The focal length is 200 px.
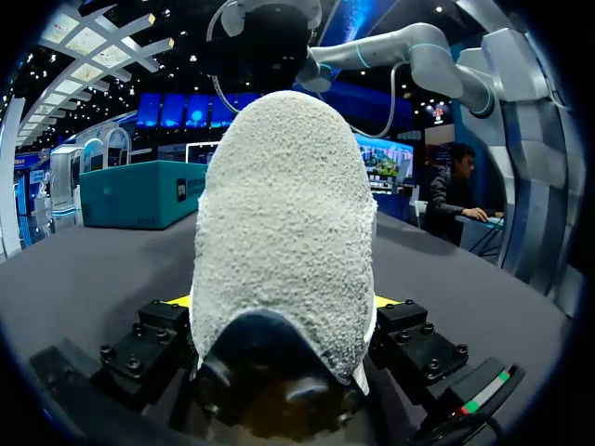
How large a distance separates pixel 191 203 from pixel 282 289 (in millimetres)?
524

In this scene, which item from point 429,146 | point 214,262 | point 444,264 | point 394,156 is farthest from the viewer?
point 429,146

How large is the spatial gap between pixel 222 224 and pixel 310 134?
45 millimetres

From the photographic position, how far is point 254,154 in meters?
0.066

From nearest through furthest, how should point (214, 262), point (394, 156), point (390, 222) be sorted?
point (214, 262) → point (390, 222) → point (394, 156)

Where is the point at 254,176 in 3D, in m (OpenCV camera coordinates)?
(-0.013, -0.016, 0.065)

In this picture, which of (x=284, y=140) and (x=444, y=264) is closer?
(x=284, y=140)

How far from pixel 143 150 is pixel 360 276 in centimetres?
605.9

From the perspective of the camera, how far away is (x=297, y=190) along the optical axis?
0.064 m

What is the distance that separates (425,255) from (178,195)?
521mm

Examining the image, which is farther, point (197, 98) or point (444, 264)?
point (197, 98)

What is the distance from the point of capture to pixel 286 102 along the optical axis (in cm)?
6.9

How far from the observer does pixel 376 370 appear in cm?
8.1

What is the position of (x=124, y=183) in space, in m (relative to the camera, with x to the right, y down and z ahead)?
(-0.354, -0.083, 0.298)

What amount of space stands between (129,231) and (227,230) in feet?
1.329

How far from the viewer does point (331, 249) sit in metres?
0.061

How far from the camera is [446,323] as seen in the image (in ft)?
0.378

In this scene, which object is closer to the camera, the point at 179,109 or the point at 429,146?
the point at 429,146

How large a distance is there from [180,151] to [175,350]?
18.450ft

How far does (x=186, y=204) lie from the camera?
459mm

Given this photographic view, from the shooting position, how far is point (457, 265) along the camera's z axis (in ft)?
0.732

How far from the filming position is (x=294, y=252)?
60 millimetres

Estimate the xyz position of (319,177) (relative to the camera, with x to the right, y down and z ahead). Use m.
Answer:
(0.010, -0.016, 0.066)
